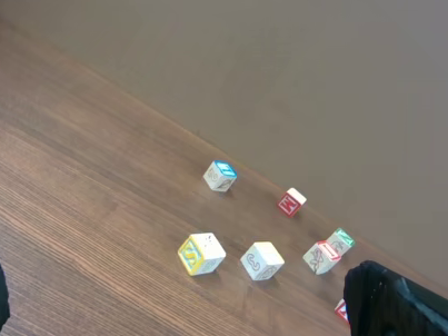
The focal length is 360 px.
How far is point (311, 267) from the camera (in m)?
0.471
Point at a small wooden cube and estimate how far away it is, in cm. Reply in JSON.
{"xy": [261, 260], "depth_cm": 38.5}
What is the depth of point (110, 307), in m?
0.275
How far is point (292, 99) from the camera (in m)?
0.577
